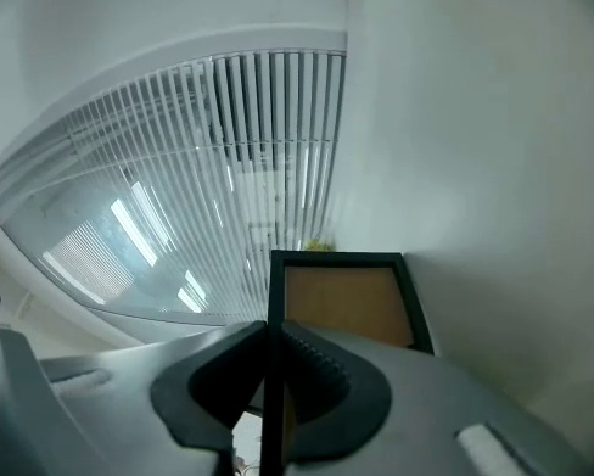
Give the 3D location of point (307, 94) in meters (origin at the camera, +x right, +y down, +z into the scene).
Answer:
(0.024, -0.247, 0.268)

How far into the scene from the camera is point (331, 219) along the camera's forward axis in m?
0.382

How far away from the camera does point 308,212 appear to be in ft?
1.512

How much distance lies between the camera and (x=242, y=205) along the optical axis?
0.425 meters

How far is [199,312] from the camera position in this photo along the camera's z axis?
0.858 metres

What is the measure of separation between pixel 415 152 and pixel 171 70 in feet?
1.253

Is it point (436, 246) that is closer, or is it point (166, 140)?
point (436, 246)

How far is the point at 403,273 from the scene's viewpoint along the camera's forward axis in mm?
138

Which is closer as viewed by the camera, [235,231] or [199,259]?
[235,231]

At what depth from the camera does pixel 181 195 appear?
38.2cm

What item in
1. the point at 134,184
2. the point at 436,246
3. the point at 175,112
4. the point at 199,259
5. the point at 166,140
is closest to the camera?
the point at 436,246

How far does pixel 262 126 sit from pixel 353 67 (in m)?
0.182

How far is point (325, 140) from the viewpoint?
33.4 cm

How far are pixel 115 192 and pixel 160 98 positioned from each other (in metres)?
0.294

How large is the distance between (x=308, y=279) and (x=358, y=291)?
38mm

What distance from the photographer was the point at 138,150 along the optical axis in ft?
0.934

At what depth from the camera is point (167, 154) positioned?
306 mm

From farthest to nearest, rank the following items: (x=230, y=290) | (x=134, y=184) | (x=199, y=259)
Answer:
(x=230, y=290), (x=199, y=259), (x=134, y=184)

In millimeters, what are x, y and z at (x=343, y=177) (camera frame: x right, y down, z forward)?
(80, -101, 296)

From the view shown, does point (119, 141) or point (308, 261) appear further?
point (119, 141)

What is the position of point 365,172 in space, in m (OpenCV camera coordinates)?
(0.088, -0.082, 0.220)

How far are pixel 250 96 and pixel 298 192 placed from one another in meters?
0.225

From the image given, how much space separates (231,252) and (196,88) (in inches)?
17.29
